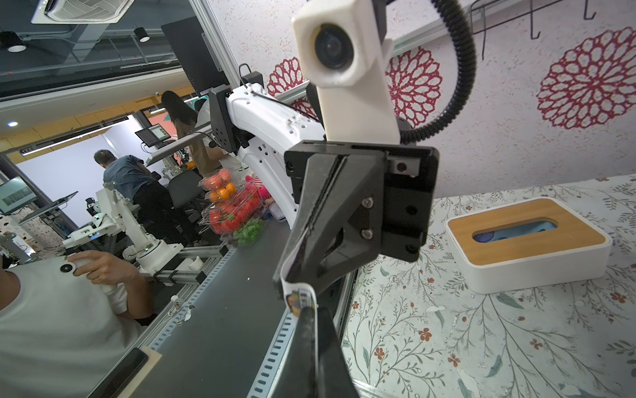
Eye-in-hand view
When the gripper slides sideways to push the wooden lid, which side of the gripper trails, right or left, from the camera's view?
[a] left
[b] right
[a]
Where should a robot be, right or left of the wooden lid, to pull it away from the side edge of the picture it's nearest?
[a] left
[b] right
[a]
